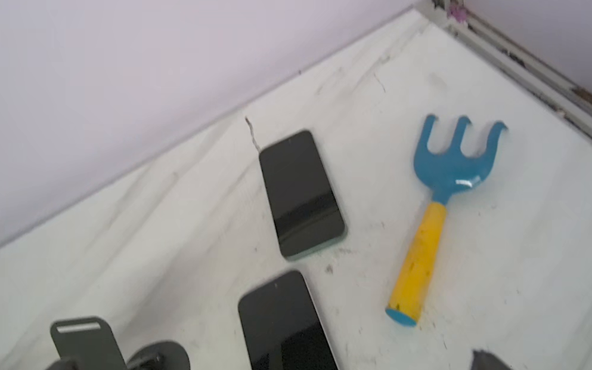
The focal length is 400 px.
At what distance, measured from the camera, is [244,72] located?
22.41 inches

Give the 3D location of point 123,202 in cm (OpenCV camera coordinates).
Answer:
(-24.1, 2.1, 54.4)

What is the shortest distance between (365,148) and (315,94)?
11.6cm

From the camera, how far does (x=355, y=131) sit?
1.560ft

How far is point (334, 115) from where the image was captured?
500mm

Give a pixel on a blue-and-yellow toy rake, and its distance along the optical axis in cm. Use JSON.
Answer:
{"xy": [440, 198], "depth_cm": 37.5}

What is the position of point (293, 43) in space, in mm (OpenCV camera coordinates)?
(-6, -191, 565)

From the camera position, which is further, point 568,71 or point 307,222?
point 568,71

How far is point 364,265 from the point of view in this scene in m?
0.386

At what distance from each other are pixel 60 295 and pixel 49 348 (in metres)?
0.060

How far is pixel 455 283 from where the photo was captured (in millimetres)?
351

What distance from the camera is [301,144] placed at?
0.479 meters

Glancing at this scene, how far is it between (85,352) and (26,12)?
0.350 m

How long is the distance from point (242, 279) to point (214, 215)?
9.2 cm

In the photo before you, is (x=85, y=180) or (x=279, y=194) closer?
(x=279, y=194)

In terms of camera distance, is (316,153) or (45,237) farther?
(45,237)

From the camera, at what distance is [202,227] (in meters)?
0.474

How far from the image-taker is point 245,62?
1.831ft
